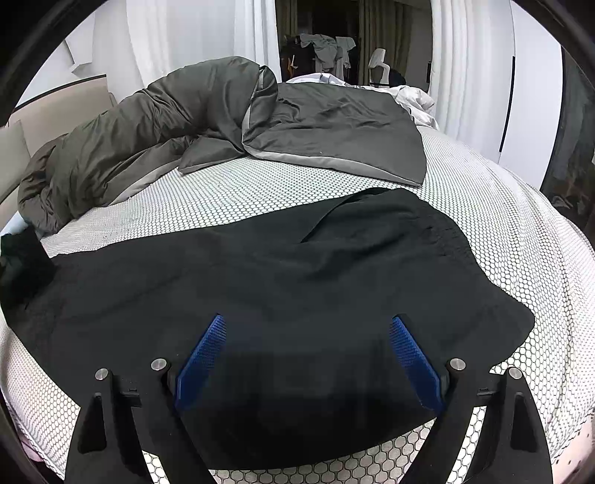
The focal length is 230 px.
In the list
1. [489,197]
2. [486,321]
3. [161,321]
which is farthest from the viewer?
[489,197]

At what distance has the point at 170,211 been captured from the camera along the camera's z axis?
1.307ft

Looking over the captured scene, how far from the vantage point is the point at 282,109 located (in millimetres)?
673

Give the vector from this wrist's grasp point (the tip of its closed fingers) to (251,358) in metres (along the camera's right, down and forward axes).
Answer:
(-0.046, 0.053, 0.042)

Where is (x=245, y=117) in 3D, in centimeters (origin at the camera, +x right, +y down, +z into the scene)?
(-18.1, -41.1, 57.6)

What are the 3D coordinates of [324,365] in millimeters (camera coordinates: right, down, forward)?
(15, 89, 162)

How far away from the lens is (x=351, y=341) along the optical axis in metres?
0.175

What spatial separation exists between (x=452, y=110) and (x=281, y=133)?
167.5 centimetres

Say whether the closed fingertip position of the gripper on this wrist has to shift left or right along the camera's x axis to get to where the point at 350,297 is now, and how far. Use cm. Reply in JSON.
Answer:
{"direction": "right", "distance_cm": 4.2}

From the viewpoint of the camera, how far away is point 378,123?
66.2cm

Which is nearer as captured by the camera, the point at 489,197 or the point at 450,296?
the point at 450,296

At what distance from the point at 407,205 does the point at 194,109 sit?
70.9cm

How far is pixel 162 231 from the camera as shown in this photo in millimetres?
348

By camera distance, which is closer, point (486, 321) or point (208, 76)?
point (486, 321)

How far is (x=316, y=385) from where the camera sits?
5.94 inches

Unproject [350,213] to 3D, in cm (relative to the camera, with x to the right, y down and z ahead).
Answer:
(5.4, -4.6, 25.7)

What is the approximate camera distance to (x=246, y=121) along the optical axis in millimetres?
578

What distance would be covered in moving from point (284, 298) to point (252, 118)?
1.951 ft

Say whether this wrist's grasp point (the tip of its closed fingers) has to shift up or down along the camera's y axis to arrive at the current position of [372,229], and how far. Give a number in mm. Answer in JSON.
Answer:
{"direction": "up", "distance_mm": 63}

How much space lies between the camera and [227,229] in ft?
1.004

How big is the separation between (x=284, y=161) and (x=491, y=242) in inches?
19.36

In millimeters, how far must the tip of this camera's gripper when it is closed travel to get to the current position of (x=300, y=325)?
70

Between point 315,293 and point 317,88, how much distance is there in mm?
925

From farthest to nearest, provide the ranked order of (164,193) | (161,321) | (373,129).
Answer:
(373,129) > (164,193) > (161,321)

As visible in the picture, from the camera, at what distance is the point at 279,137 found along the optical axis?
1.855ft

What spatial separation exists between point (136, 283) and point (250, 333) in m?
0.196

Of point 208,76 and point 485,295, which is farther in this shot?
point 208,76
